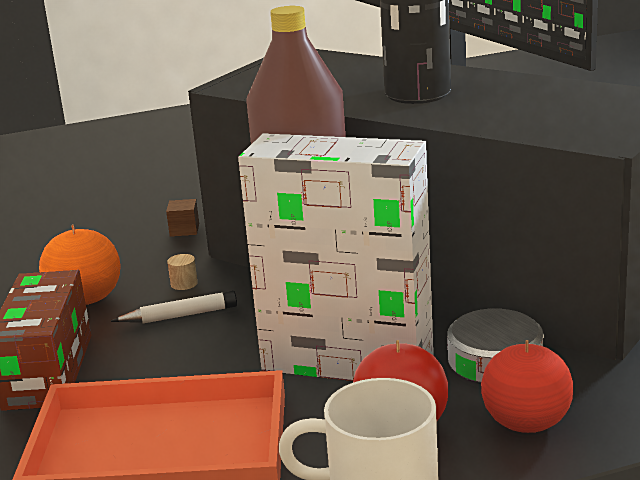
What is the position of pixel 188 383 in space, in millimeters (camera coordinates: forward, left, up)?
(1000, 115, -126)

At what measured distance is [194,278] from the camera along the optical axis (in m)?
1.218

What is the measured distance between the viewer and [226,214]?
124.1 cm

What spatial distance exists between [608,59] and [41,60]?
1.330 meters

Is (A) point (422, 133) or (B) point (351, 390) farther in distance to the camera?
(A) point (422, 133)

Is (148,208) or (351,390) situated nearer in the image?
(351,390)

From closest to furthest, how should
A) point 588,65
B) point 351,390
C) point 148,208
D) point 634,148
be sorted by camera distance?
1. point 351,390
2. point 634,148
3. point 588,65
4. point 148,208

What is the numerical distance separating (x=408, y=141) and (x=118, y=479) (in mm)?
364

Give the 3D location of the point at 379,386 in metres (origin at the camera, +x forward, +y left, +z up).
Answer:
(0.882, -0.046, -0.113)

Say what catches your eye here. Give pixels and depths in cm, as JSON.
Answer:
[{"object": "marker", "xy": [180, 308], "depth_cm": 115.1}, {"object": "can", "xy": [487, 339], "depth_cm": 100.6}]

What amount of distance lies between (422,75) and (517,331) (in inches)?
10.44

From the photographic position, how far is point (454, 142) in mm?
1034

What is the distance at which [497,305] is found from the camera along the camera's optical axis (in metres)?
1.078

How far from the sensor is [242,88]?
1.202 metres

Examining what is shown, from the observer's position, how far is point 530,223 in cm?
102.1

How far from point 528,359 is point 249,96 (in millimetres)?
342

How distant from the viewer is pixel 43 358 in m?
1.000

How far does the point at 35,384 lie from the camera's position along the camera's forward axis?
1.011m
